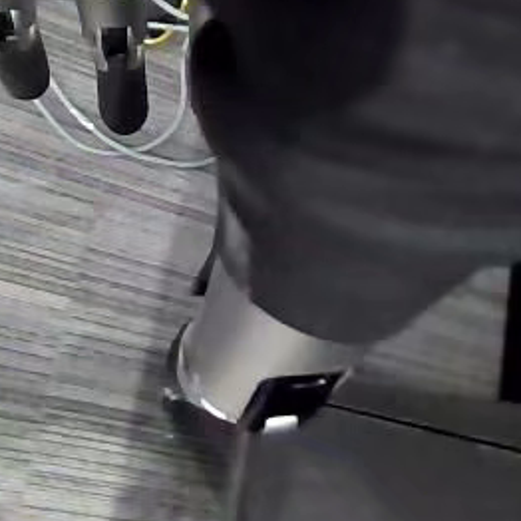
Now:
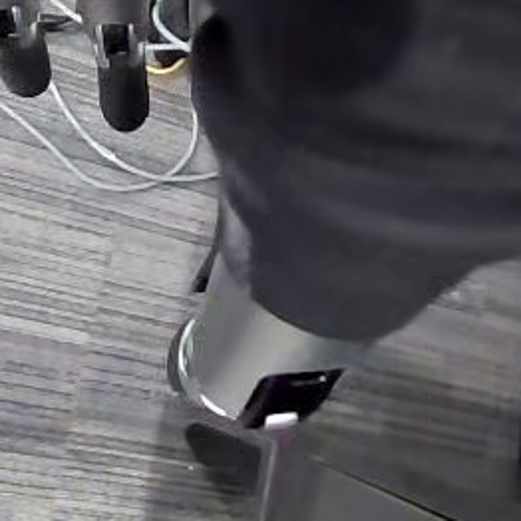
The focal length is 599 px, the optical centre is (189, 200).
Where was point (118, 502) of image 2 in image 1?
[95, 468]
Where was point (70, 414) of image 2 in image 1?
[48, 378]
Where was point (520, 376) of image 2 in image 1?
[496, 358]
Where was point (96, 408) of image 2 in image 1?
[75, 373]
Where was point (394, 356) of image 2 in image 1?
hidden
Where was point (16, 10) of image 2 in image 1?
on the gripper
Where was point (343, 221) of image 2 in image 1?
on the gripper
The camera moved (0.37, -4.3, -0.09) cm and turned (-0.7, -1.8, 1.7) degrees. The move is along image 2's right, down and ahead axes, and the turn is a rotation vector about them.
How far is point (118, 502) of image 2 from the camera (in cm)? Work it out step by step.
Match in image 1: (95, 468)
Lens distortion: small
With the camera's turn undone = (95, 468) rotated by (0.7, 1.8, -1.7) degrees = (122, 461)
Shift in y = 461 - 502 = -41 px
Pixels from centre = 461 - 200 = 261 px
Depth = (focal length * move down - pixels from centre * move ahead) / shift = (599 * (-4.3) - 261 * (-0.09)) / (-41) = (-2575.7 - (-23.49)) / (-41) = -2552.21 / (-41) = 62.2 cm
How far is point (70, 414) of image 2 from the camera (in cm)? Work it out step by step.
Match in image 1: (48, 378)
Lens distortion: small
With the camera's turn undone = (48, 378) rotated by (0.7, 1.8, -1.7) degrees = (73, 373)
Shift in y = 373 - 414 = -41 px
Pixels from centre = 373 - 200 = 173 px
Depth = (focal length * move down - pixels from centre * move ahead) / shift = (599 * (-4.3) - 173 * (-0.09)) / (-41) = (-2575.7 - (-15.57)) / (-41) = -2560.13 / (-41) = 62.4 cm
